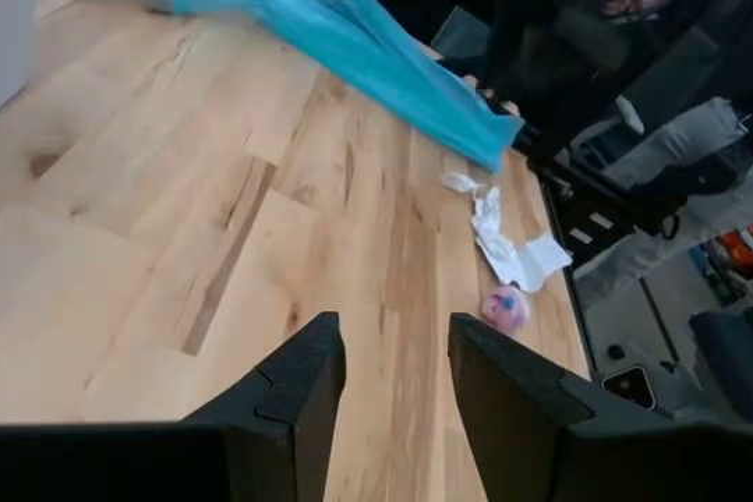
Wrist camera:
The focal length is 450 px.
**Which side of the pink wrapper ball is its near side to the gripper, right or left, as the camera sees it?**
left

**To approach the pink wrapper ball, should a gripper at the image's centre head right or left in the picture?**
right

